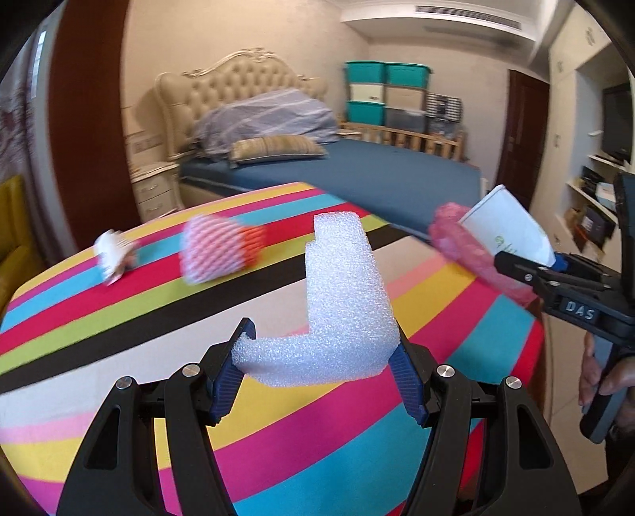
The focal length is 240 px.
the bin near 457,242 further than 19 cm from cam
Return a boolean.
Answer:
true
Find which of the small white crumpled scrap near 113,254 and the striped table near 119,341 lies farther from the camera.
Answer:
small white crumpled scrap
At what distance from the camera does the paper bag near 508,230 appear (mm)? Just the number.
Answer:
154
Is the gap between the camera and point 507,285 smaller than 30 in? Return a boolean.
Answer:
true
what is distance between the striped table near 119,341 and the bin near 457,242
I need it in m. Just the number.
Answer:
0.439
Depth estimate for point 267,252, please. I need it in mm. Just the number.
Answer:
321
